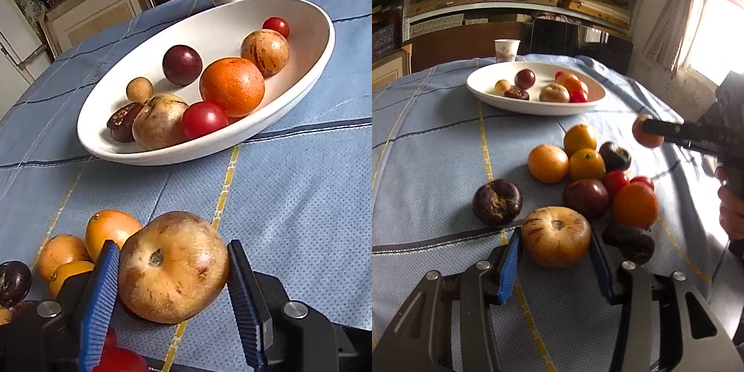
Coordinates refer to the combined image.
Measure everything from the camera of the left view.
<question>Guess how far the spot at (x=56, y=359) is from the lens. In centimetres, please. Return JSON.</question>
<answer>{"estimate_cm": 6.3}</answer>
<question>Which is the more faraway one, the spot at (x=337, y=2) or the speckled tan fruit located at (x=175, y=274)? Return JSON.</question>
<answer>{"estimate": "spot at (x=337, y=2)"}</answer>
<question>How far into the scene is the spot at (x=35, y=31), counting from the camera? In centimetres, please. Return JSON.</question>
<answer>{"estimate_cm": 146.0}</answer>
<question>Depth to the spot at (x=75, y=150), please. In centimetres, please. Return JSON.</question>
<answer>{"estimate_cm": 34.4}</answer>
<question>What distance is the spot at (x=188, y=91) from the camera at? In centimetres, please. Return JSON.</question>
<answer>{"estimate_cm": 30.3}</answer>
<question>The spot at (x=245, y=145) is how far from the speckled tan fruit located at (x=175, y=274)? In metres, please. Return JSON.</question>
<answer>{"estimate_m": 0.144}</answer>
